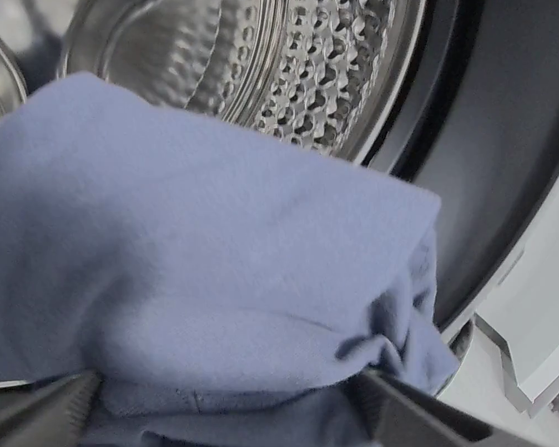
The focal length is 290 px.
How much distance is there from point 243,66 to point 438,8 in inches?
10.36

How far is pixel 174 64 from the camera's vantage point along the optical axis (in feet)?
0.869

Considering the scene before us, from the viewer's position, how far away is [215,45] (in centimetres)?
28.7

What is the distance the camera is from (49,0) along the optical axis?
14.0 cm

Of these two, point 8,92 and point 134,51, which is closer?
point 8,92

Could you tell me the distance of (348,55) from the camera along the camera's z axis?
9.33 inches

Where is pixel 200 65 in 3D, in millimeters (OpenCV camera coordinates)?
(-83, -180, 291)

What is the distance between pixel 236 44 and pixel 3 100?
0.828 feet

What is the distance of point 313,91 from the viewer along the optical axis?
0.876 ft

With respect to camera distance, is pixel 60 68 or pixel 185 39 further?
pixel 185 39

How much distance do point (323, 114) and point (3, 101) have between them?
28.6 centimetres

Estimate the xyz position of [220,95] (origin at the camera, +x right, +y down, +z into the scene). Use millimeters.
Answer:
(-68, -156, 325)

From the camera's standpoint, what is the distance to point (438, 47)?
0.344 ft

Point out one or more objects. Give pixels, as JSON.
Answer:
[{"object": "blue garment", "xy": [189, 246]}]

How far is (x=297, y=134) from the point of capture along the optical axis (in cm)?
28.4

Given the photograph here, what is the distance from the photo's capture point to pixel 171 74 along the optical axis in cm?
26.8
